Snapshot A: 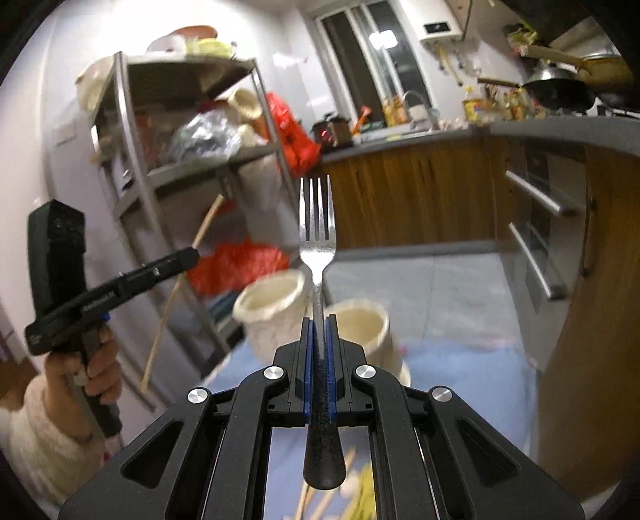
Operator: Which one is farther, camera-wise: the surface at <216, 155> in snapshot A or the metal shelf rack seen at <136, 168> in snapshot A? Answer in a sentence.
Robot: Of the surface at <216, 155> in snapshot A and the metal shelf rack seen at <136, 168> in snapshot A, the camera is farther from the surface at <216, 155> in snapshot A.
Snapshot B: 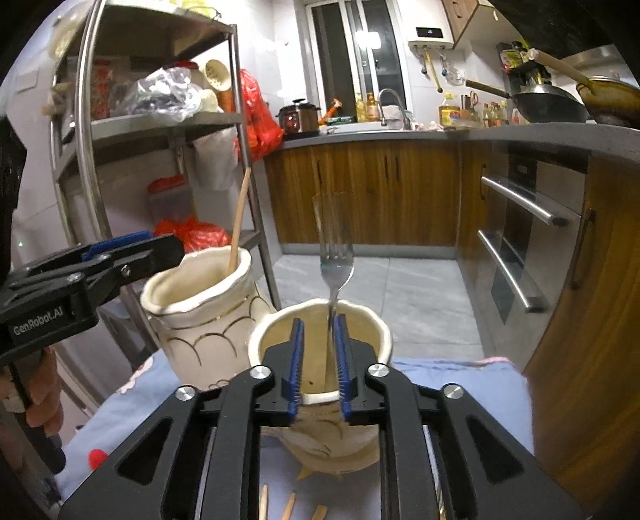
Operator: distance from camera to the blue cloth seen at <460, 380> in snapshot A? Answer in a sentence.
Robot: Along the camera's viewing axis, the blue cloth seen at <460, 380> in snapshot A is 24 cm out.
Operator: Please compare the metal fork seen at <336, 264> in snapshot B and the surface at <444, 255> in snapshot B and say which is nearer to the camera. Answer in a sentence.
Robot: Out of the metal fork seen at <336, 264> in snapshot B and the surface at <444, 255> in snapshot B, closest to the camera is the metal fork seen at <336, 264> in snapshot B.
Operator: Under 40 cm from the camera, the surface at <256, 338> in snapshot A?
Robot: yep
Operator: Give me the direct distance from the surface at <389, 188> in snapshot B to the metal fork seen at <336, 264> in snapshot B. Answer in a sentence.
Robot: distance from the surface at <389, 188> in snapshot B to the metal fork seen at <336, 264> in snapshot B is roughly 132 cm
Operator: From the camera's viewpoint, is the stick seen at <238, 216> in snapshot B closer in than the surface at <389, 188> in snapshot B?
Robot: yep
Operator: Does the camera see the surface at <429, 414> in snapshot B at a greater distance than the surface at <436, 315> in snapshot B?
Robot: nope
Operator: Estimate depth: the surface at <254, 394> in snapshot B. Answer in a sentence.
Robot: In camera coordinates, the surface at <254, 394> in snapshot B has a depth of 7 cm.
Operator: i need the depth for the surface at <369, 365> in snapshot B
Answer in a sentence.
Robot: The camera sees the surface at <369, 365> in snapshot B at a depth of 8 cm.
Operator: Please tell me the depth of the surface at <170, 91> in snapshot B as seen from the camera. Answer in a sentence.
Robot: The range from the camera to the surface at <170, 91> in snapshot B is 38 cm.
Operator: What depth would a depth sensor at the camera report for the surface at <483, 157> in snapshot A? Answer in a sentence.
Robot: The camera is separated from the surface at <483, 157> in snapshot A by 107 cm.
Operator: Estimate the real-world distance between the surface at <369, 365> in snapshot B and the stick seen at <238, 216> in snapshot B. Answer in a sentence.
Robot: The segment joining the surface at <369, 365> in snapshot B and the stick seen at <238, 216> in snapshot B has a length of 13 cm.
